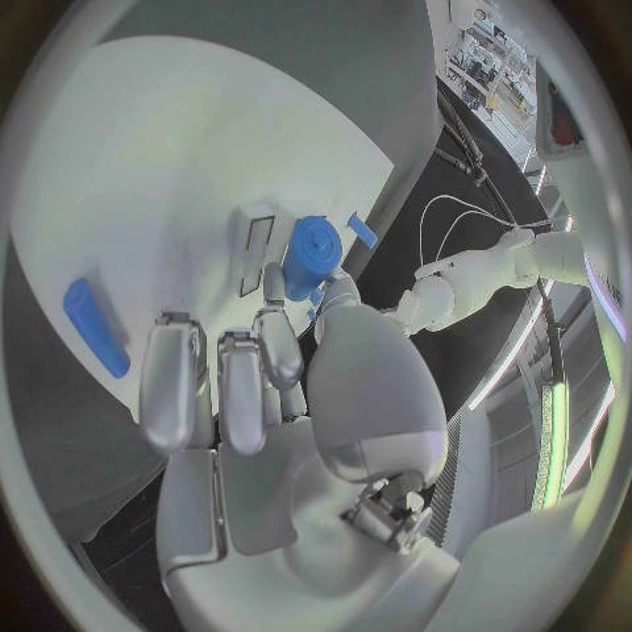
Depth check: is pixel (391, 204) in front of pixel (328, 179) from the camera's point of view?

no

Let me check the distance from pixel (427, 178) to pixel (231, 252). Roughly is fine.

Roughly 722 mm.

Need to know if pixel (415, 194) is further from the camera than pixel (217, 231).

yes

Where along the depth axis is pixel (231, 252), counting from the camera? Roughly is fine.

Roughly 109 mm from the viewpoint.

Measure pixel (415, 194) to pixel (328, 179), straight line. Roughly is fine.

They're about 612 mm apart.

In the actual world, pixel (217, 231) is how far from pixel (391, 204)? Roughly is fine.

Around 459 mm, point to point.

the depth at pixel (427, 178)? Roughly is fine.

The camera is 495 mm from pixel (427, 178).

